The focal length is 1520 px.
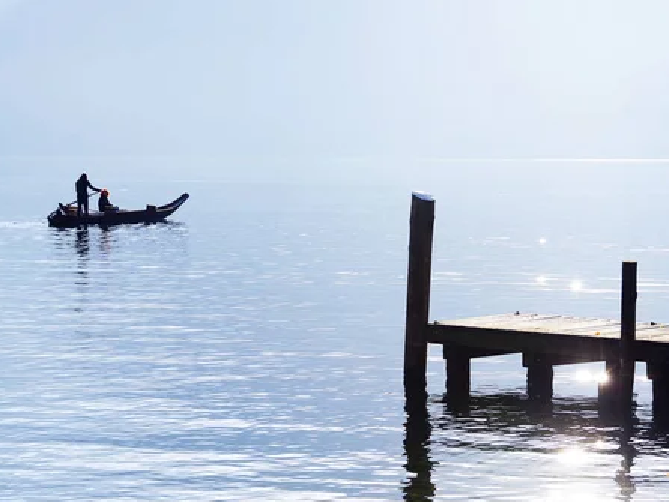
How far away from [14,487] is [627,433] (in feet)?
33.2

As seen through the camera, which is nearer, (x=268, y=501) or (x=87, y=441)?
(x=268, y=501)

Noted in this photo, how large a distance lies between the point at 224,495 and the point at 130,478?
5.63 feet

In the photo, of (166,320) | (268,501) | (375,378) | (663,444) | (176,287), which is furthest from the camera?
(176,287)

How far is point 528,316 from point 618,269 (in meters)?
37.7

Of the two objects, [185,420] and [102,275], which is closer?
[185,420]

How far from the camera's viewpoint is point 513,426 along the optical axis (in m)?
25.9

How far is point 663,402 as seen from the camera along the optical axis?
26.3 meters

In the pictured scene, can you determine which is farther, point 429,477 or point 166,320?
point 166,320

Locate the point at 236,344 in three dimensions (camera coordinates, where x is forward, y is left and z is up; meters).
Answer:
(37.04, 2.38, -2.29)

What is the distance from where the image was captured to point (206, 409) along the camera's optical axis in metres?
27.7

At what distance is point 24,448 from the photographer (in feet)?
78.7

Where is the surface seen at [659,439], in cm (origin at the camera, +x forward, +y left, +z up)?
(2482, -531, -308)

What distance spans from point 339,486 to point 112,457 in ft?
12.7

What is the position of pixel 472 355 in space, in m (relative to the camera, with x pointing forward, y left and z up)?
(27.80, -2.53, -1.91)

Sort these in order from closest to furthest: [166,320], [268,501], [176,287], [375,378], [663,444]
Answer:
1. [268,501]
2. [663,444]
3. [375,378]
4. [166,320]
5. [176,287]

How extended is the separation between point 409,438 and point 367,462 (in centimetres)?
199

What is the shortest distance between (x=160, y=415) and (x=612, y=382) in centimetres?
792

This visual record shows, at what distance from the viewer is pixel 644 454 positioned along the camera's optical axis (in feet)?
77.5

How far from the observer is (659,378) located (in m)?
25.7

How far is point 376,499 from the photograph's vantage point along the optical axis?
68.2ft

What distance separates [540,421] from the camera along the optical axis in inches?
1041

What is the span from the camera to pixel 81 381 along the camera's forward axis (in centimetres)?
3101
